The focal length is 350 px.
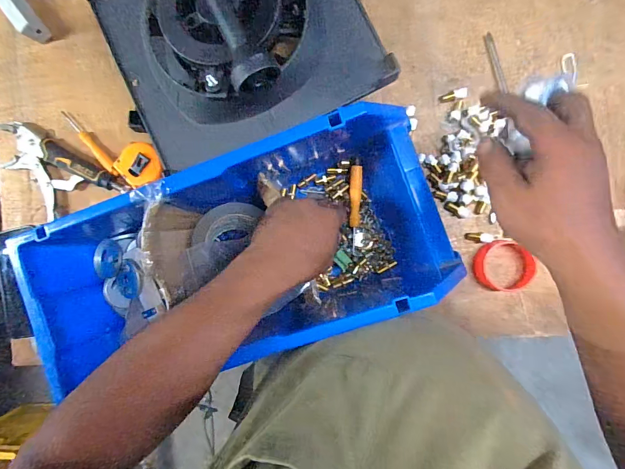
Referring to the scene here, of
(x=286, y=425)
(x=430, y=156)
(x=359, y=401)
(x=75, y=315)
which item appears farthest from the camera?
(x=430, y=156)

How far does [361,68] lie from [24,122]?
1.696 ft

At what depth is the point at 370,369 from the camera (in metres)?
0.259

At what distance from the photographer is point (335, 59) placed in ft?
1.356

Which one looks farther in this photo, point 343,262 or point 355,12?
point 343,262

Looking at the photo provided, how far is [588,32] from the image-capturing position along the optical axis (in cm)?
50.1

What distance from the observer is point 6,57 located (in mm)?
514

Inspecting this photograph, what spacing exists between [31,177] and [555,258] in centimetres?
67.1

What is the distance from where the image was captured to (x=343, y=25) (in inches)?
16.37

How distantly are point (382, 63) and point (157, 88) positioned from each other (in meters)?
0.271

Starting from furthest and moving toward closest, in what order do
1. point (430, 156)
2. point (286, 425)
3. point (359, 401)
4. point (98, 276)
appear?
1. point (430, 156)
2. point (98, 276)
3. point (359, 401)
4. point (286, 425)

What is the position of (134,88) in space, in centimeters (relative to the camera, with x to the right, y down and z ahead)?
(-22.7, -18.5, 42.5)

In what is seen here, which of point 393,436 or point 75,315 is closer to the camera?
point 393,436

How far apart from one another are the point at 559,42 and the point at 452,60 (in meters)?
0.135

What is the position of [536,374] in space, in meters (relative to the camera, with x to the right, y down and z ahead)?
(0.289, 0.184, 0.496)

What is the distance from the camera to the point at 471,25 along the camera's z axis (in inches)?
19.86

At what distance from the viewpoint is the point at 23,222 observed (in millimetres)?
524

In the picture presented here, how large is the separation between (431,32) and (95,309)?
0.579 m

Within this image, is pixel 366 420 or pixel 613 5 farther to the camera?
pixel 613 5

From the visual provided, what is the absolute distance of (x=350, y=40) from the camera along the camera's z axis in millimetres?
416

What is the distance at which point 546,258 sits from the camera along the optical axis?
0.274m

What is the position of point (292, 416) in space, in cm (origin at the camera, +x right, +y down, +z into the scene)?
(-1.3, 11.0, 21.3)

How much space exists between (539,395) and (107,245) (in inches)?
23.79
